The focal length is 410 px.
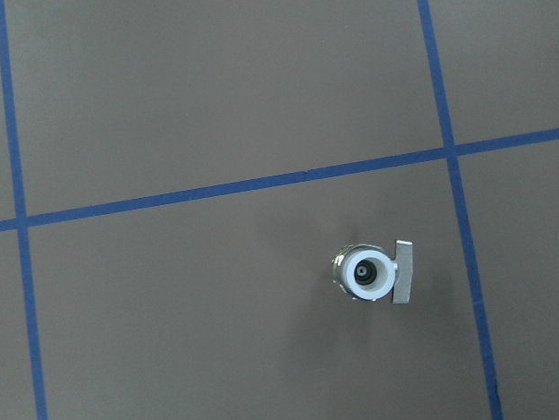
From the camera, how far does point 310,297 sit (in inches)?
14.71

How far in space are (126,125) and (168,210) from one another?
89 millimetres

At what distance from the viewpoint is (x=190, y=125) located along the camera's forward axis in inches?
15.21

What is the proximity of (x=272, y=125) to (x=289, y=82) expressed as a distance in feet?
0.142

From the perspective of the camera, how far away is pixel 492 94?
0.380m

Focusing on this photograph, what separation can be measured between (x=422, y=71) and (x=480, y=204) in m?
0.133

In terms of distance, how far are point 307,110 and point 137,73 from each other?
16.3 cm

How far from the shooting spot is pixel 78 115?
0.390 metres

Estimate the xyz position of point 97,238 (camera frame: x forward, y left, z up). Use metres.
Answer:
(0.383, 0.167, -0.026)

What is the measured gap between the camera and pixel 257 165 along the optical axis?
38.2 cm

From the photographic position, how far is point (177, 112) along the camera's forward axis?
1.271 ft

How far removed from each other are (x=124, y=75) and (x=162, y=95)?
41 mm

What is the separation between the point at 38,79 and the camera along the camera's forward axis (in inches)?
15.48

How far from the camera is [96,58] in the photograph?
0.393 m

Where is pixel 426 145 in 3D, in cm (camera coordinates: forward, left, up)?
(37.9, -13.4, 5.9)

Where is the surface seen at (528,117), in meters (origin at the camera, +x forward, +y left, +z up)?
(0.378, -0.227, 0.084)

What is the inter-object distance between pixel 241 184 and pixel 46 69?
0.215m

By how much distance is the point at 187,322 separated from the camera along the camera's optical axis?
37.6 cm
